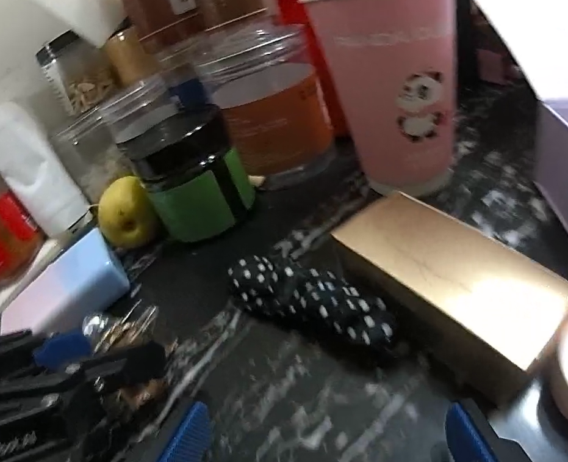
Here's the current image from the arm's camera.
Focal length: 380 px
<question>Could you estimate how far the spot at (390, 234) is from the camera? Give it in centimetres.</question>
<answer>15.5</answer>
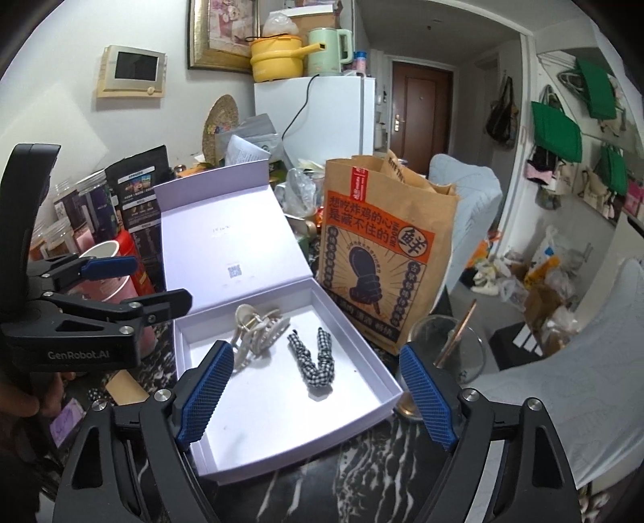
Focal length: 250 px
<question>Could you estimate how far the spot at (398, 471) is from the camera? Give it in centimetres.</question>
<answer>19.8</answer>
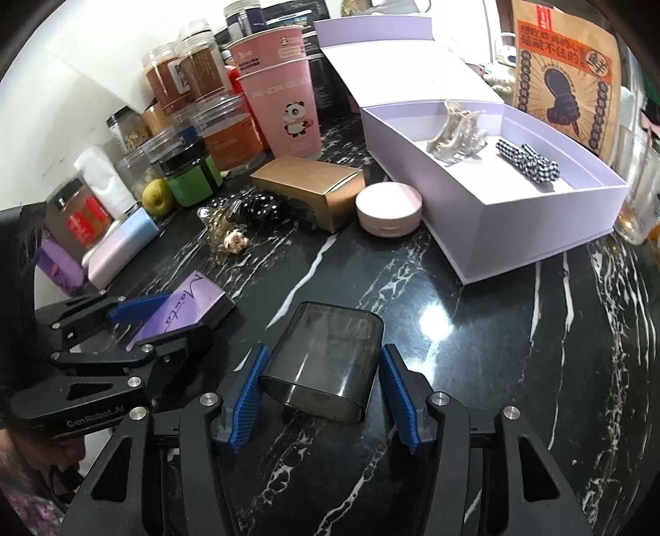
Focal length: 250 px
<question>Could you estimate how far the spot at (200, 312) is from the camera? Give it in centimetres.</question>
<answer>15.0</answer>
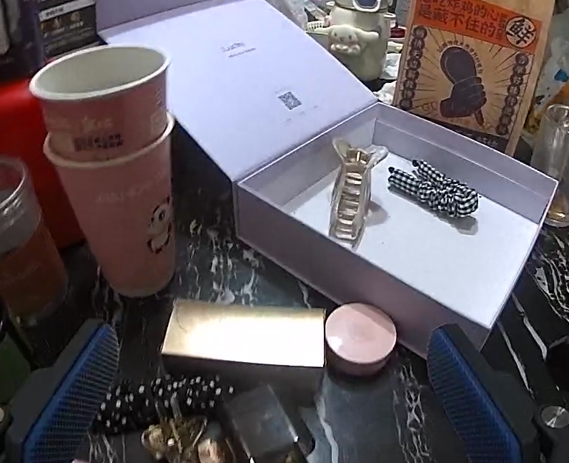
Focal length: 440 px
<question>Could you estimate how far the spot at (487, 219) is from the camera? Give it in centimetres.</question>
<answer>41.0</answer>
